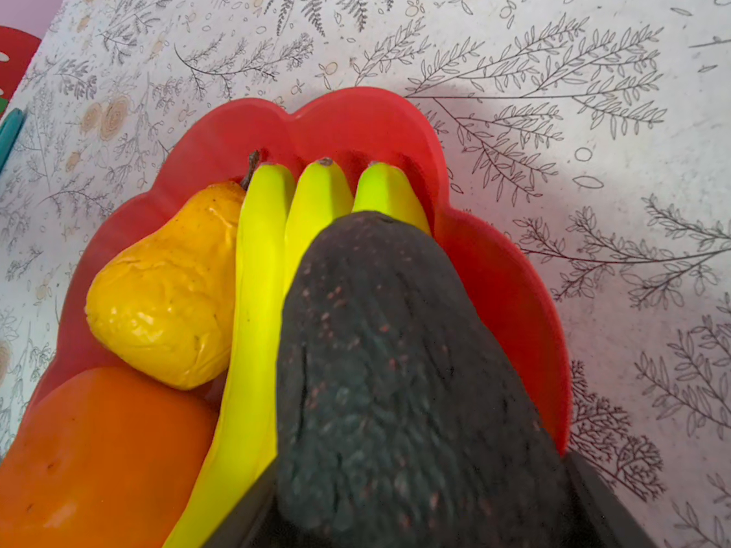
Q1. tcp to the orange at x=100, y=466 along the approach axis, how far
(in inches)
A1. Approx. 1.6 inches.

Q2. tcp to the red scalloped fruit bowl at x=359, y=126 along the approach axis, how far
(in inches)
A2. Approx. 4.2 inches.

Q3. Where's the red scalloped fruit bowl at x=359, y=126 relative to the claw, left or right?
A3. Confirmed: left.

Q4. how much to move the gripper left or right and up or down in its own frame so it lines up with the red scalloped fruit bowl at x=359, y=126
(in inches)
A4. The gripper should go 1.1 inches left and 1.9 inches up.

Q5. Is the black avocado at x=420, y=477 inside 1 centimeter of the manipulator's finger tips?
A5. no

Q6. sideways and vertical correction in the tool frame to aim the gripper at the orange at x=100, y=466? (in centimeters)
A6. To line the gripper up with the orange at x=100, y=466 in its own frame, it should move 11.8 centimeters left and 5.1 centimeters down.

